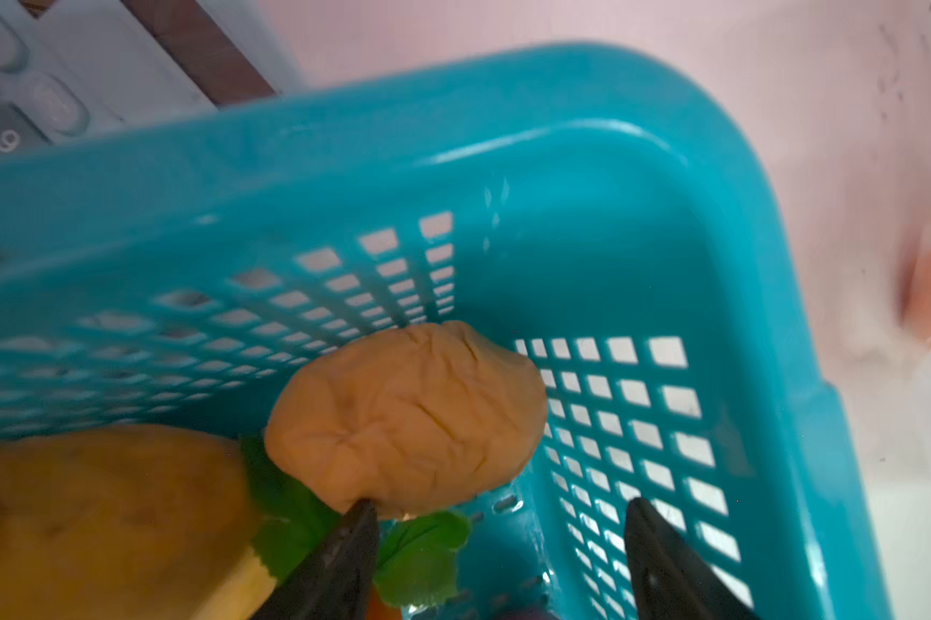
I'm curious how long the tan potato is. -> close to 7 cm
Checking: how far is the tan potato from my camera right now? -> Close to 9 cm.
